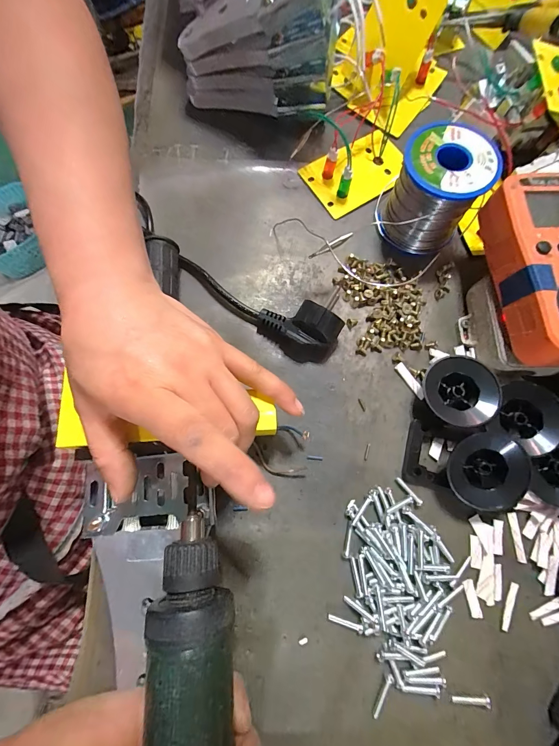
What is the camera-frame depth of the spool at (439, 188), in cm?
24.3
